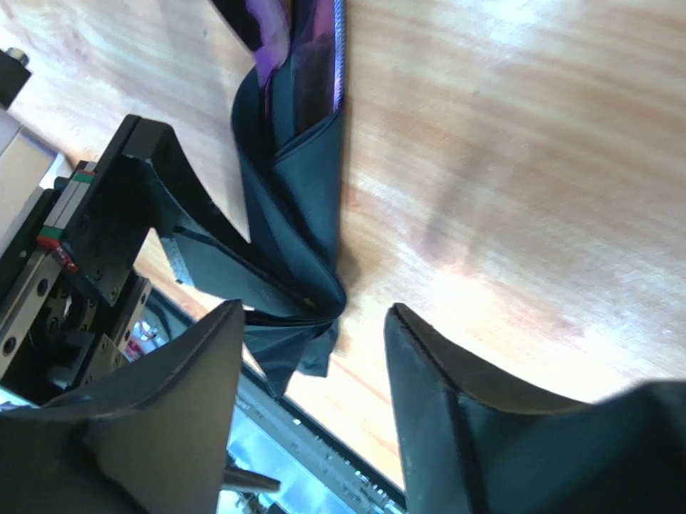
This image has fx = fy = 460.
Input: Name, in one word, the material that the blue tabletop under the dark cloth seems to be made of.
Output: Wood, though the tabletop is light brown, not blue.
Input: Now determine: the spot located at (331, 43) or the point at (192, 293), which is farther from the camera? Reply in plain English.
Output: That would be the point at (192, 293).
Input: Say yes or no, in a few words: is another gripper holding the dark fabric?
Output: Yes, at its lower end.
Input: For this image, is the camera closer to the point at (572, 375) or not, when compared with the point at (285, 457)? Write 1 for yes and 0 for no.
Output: 1
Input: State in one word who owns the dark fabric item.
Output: Unknown; the photo can't show that.
